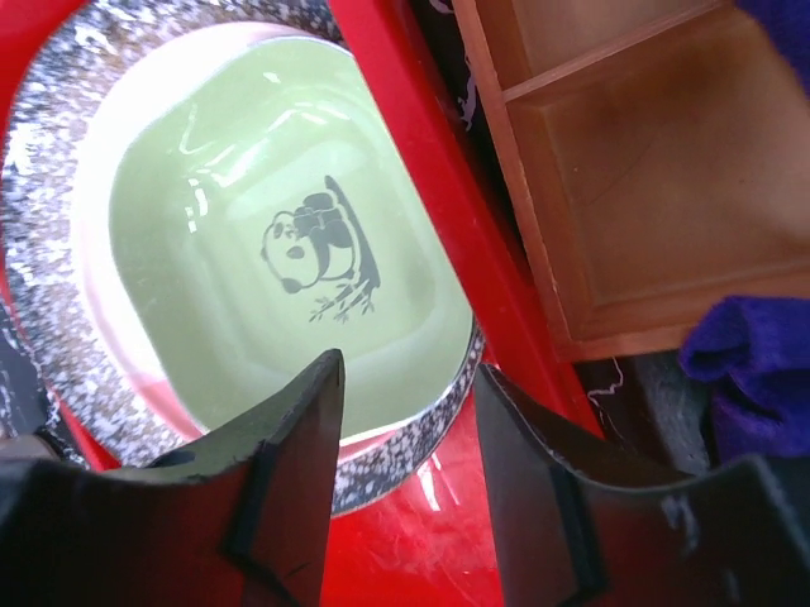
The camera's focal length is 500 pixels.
- If the brown tray @ x=651, y=120 were pushed directly toward the centre of the photo, which way would it move in the image, right or left?
[A] right
[B] left
- [B]
- Would rotating the camera to the left push the light green bowl @ x=274, y=239 further from the centre of view?
[A] yes
[B] no
- [B]
- To keep a napkin apart from the brown tray @ x=651, y=120, which side of the photo, right or left, should it be placed on?
[A] left
[B] right
- [A]
